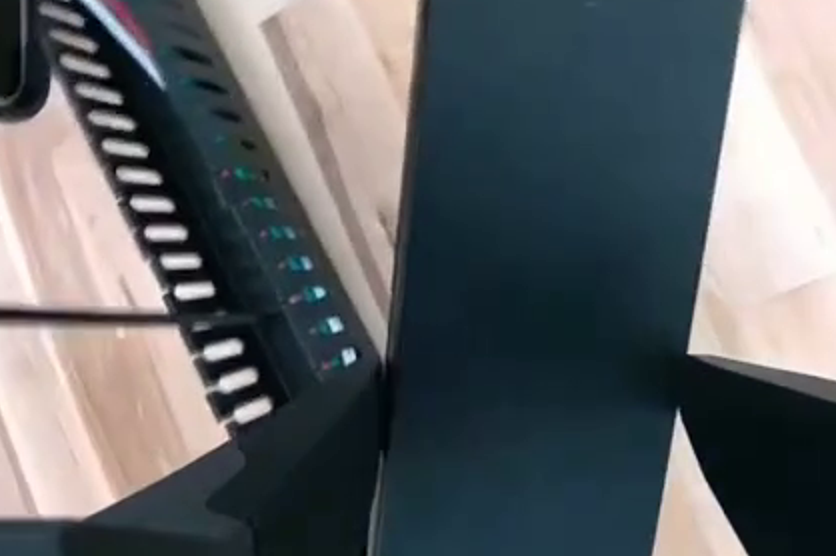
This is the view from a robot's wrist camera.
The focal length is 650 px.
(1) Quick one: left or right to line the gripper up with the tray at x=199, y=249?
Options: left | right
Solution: left
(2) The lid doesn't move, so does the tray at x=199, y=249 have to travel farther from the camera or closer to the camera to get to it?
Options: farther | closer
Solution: closer
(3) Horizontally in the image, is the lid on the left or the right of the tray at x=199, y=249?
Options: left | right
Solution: right
